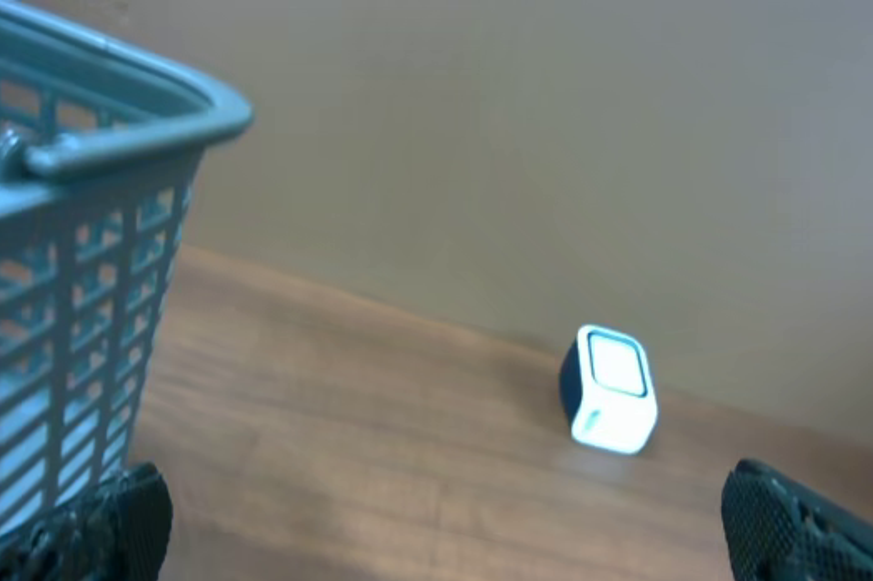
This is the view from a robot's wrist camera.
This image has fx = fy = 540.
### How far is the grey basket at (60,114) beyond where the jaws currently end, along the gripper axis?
25.6 cm

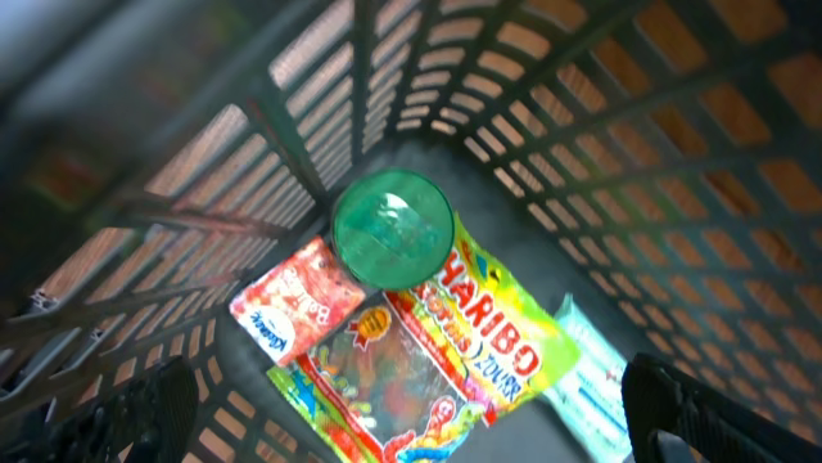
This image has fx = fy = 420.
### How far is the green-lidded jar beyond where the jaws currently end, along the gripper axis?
12.9 cm

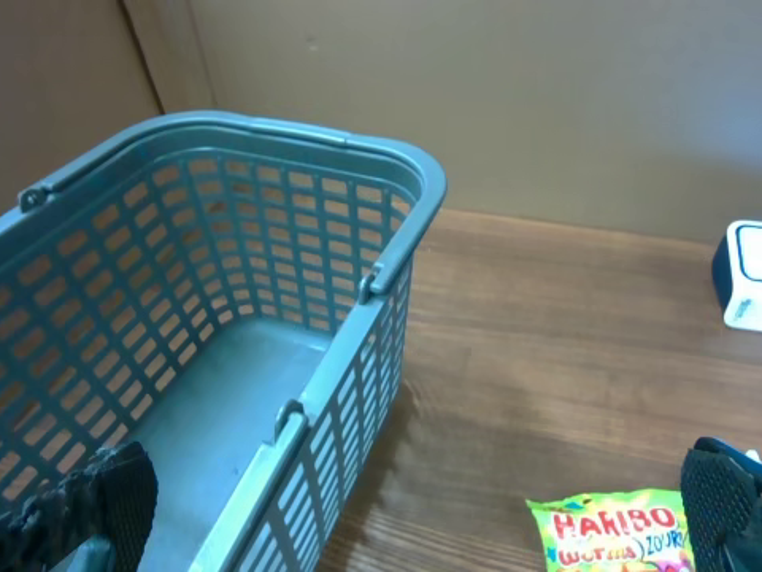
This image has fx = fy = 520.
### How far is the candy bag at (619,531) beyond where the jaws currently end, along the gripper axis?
22.8 cm

